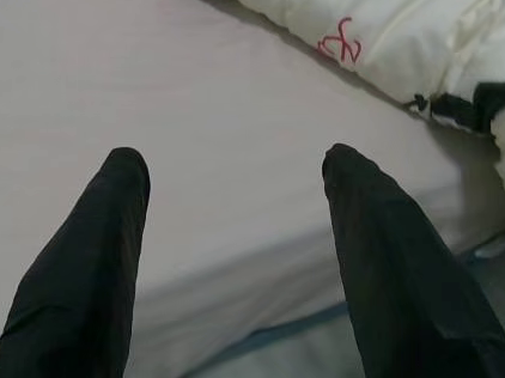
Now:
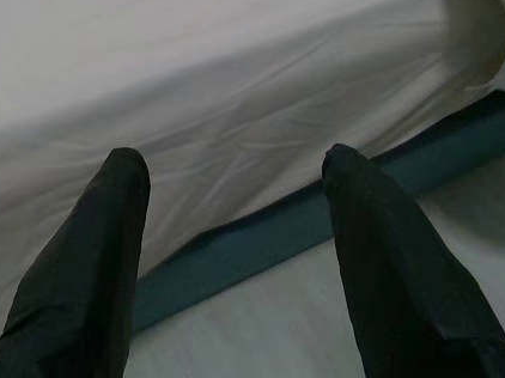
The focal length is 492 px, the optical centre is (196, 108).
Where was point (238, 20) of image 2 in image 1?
[285, 200]
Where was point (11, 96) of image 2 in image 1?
hidden
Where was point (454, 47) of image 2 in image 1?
[466, 228]
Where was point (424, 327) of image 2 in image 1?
on the gripper
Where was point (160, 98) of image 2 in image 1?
[217, 272]
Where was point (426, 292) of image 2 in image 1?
on the gripper
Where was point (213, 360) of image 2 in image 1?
out of view
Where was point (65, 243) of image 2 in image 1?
on the gripper
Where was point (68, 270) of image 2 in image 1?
on the gripper
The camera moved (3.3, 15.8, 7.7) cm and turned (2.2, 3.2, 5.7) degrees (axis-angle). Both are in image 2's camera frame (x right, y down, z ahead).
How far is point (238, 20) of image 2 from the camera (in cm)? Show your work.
Same point in image 1: (285, 200)
Lens distortion: small
Corrected for the turn = (285, 200) rotated by (-2.2, -3.2, -5.7) degrees = (267, 211)
Disparity in y = 211 − 20 = 191 px
Pixels from centre = 211 − 108 = 103 px
Depth = (focal length × move down − pixels from centre × move ahead) ÷ disparity = (492 × 15.8 − 103 × 7.7) ÷ 191 = (7773.6 − 793.1) ÷ 191 = 6980.5 ÷ 191 = 36.5 cm
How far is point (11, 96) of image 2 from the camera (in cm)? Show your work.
Same point in image 1: hidden, so can't triangulate
Estimated depth ≈ 32.4 cm
